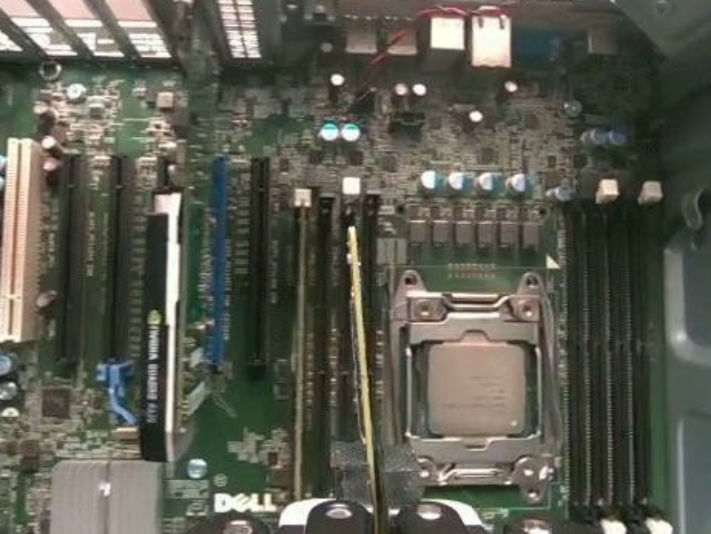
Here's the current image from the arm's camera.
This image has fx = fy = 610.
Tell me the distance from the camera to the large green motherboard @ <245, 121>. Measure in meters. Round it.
Approximately 0.27 m.
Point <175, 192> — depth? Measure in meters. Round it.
Approximately 0.21 m.
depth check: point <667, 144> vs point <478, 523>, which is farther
Point <667, 144>.
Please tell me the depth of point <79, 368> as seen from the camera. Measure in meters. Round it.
Approximately 0.26 m.
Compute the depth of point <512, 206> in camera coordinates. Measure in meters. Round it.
Approximately 0.28 m.
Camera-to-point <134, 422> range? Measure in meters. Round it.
Approximately 0.26 m.
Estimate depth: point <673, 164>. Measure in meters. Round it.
Approximately 0.28 m.
